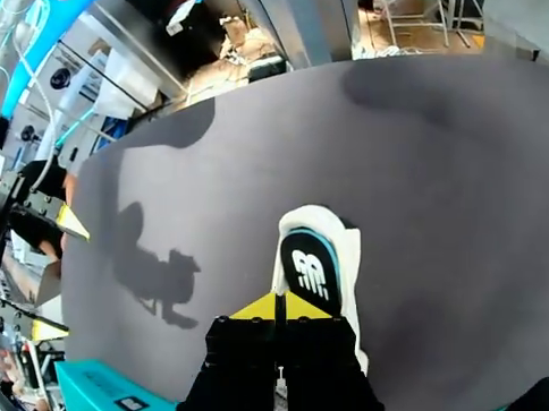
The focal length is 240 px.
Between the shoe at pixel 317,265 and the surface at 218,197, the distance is 9.1 in.
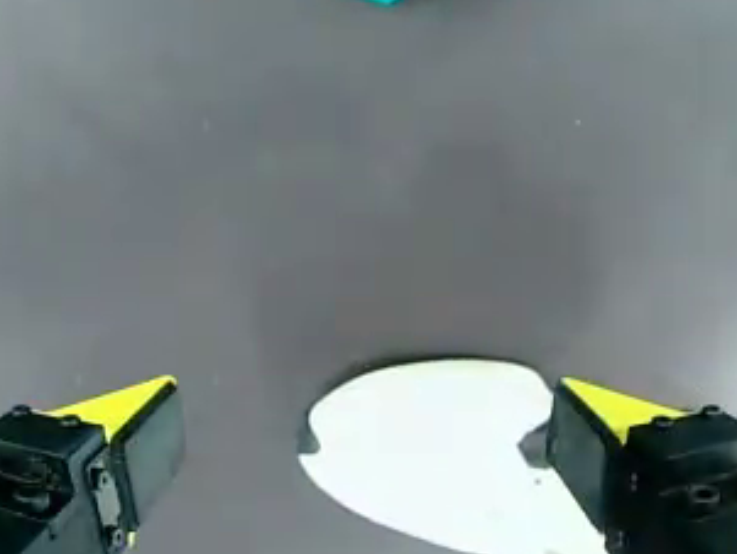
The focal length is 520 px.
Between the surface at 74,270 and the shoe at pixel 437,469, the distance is 10.3 in.
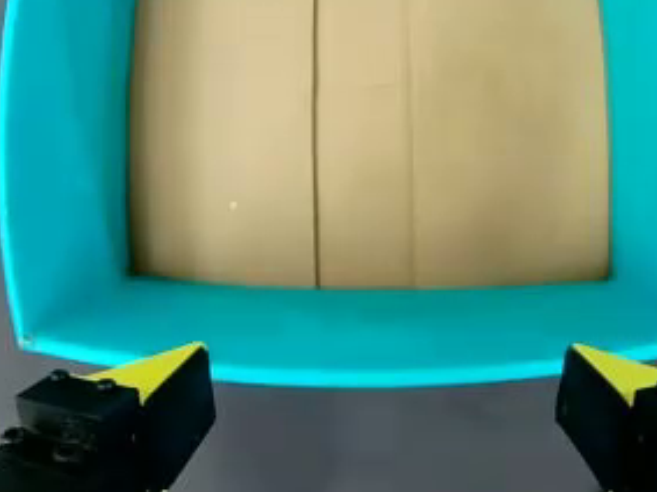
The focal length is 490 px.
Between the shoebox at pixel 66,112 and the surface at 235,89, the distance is 4.8 in.
